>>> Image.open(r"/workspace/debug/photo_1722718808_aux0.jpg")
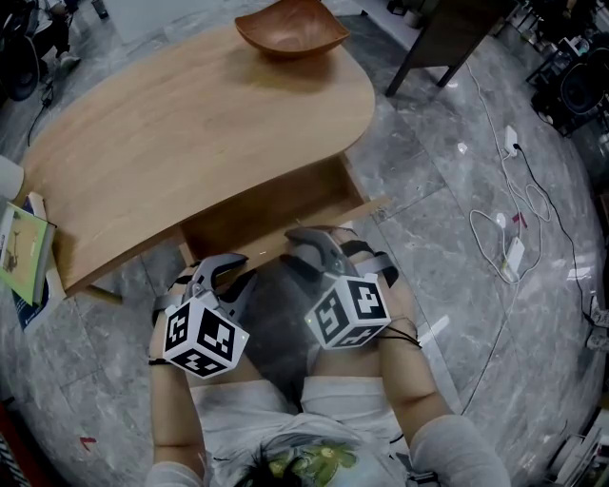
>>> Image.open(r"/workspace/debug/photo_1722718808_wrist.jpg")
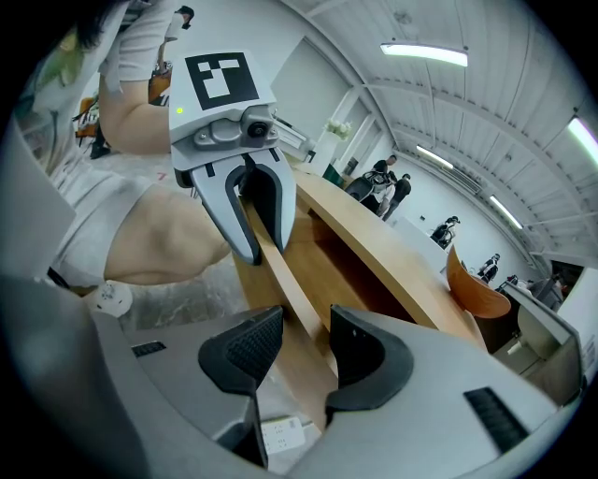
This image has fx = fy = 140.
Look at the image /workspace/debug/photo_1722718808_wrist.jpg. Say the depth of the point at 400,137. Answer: 3.4 meters.
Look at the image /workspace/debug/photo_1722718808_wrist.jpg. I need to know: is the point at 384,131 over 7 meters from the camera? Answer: No.
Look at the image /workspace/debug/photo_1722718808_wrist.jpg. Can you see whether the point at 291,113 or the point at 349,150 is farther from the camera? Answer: The point at 349,150.
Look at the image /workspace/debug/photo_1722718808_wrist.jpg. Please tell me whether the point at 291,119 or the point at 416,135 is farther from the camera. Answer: The point at 416,135.
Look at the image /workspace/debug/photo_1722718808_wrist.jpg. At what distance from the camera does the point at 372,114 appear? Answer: 2.8 meters.
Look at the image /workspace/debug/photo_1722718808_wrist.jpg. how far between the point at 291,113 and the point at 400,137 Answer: 3.6 meters.
